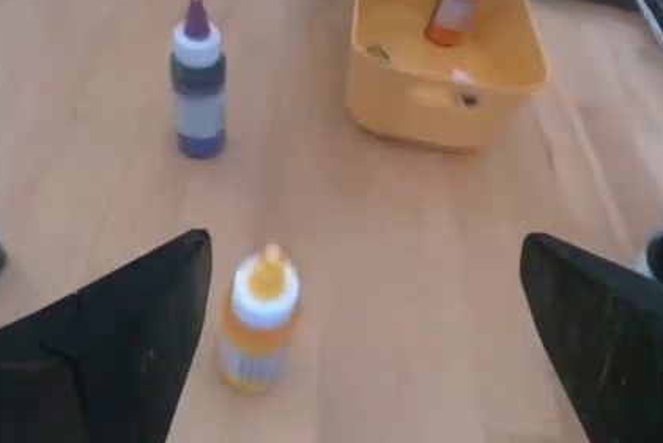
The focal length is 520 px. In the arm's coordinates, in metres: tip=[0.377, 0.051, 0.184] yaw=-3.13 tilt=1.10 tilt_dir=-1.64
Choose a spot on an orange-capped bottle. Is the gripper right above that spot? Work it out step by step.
Orange-capped bottle: pixel (257, 317)
Where the gripper would land: below the image
Offset right in the image ≈ -0.018 m
Offset up in the image ≈ 0.035 m
Image right, in the arm's axes = (cos(yaw), sin(yaw)) = (cos(-3.13), sin(-3.13)) = (-1.000, -0.012)
Image up, in the arm's axes = (-sin(yaw), cos(yaw)) = (0.012, -1.000)
Move = offset right · image right + offset up · image up = -0.018 · (-1.000, -0.012) + 0.035 · (0.012, -1.000) = (0.018, -0.035) m
New position = tip + move = (0.377, 0.051) + (0.018, -0.035) = (0.395, 0.016) m
Length of the move = √(0.018² + (-0.035)²) = 0.039 m
Lined up (within 0.02 m)? 0.039 ≥ 0.02, so no
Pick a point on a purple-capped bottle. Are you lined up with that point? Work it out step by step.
Purple-capped bottle: pixel (196, 79)
Where the gripper would land: below the image
Offset right in the image ≈ -0.066 m
Offset up in the image ≈ 0.188 m
Image right, in the arm's axes = (cos(yaw), sin(yaw)) = (cos(-3.13), sin(-3.13)) = (-1.000, -0.012)
Image up, in the arm's axes = (-sin(yaw), cos(yaw)) = (0.012, -1.000)
Move = offset right · image right + offset up · image up = -0.066 · (-1.000, -0.012) + 0.188 · (0.012, -1.000) = (0.068, -0.187) m
New position = tip + move = (0.377, 0.051) + (0.068, -0.187) = (0.445, -0.136) m
Length of the move = √(0.068² + (-0.187)²) = 0.199 m
Lined up (within 0.02 m)? 0.199 ≥ 0.02, so no
